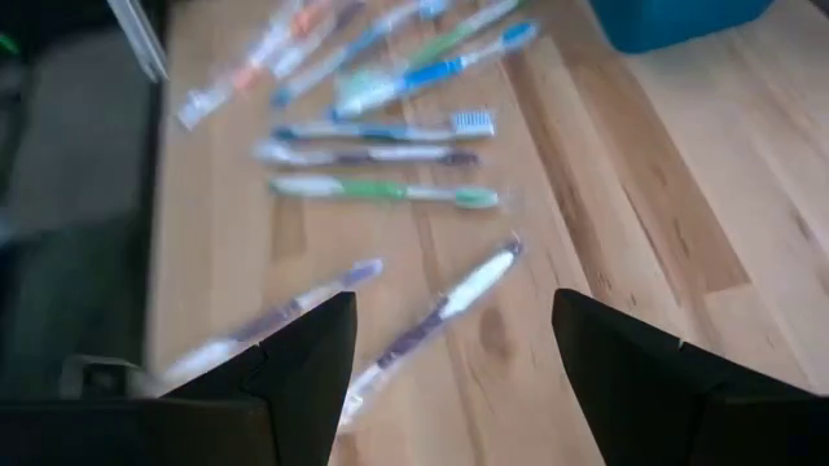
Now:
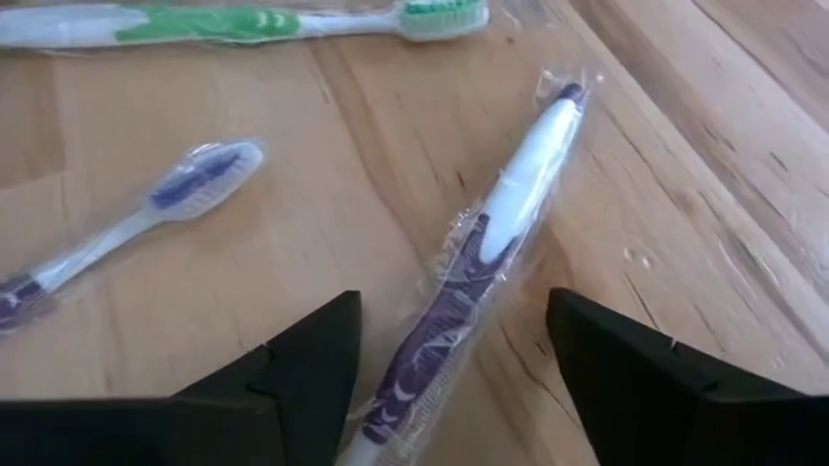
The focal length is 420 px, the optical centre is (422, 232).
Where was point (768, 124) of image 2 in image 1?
[637, 276]
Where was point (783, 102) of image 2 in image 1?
[652, 265]
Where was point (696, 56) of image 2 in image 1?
[611, 233]
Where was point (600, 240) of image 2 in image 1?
[525, 321]
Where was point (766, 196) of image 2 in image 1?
hidden
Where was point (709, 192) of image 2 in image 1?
hidden
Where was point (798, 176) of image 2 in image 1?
[642, 307]
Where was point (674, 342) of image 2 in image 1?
on the gripper
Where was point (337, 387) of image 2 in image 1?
on the gripper
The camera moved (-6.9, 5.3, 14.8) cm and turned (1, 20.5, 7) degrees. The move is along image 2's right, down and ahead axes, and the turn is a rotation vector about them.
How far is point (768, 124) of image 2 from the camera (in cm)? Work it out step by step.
Match in image 1: (637, 276)
Lens distortion: small
Without the rotation = (637, 276) rotated by (-1, -20.5, -7) degrees = (475, 263)
Shift in x = 475 - 768 = -293 px
Pixels from centre = 475 - 422 = 53 px
Depth = (focal length * move right - pixels from centre * move ahead) / shift = (420 * (-6.9) - 53 * 14.8) / (-293) = (-2898 - 784.4) / (-293) = -3682.4 / (-293) = 12.6 cm
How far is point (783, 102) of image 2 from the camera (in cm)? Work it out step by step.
Match in image 1: (652, 265)
Lens distortion: small
Without the rotation = (652, 265) rotated by (-1, -20.5, -7) degrees = (485, 252)
Shift in x = 485 - 783 = -298 px
Pixels from centre = 485 - 422 = 63 px
Depth = (focal length * move right - pixels from centre * move ahead) / shift = (420 * (-6.9) - 63 * 14.8) / (-298) = (-2898 - 932.4) / (-298) = -3830.4 / (-298) = 12.9 cm
